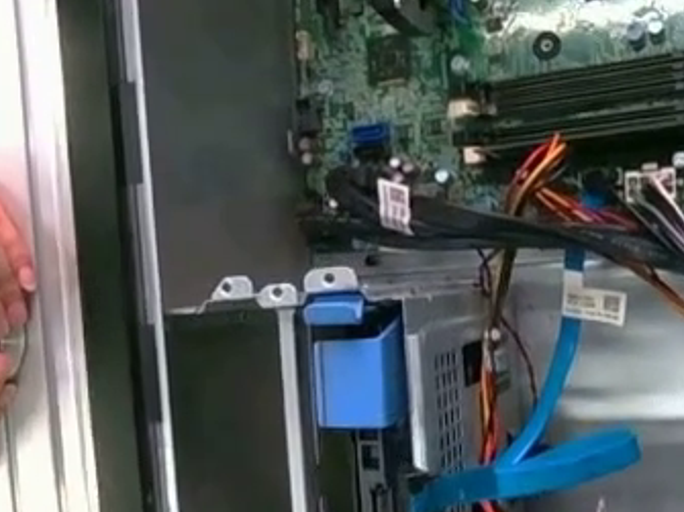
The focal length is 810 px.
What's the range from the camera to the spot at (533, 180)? 29.0 centimetres.
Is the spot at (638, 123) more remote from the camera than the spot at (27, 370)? No.
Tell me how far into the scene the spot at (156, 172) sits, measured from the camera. 26.0 centimetres.
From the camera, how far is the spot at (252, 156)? 34.4 centimetres.
